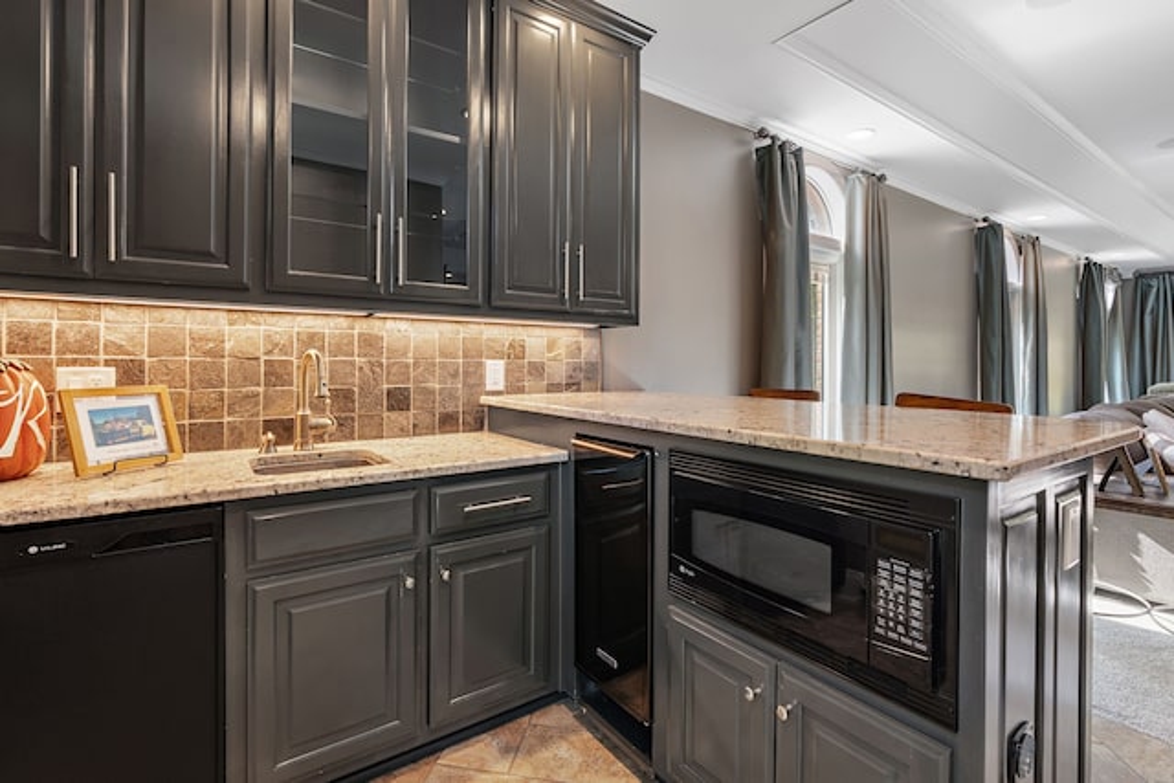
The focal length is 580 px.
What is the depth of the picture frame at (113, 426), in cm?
160.7
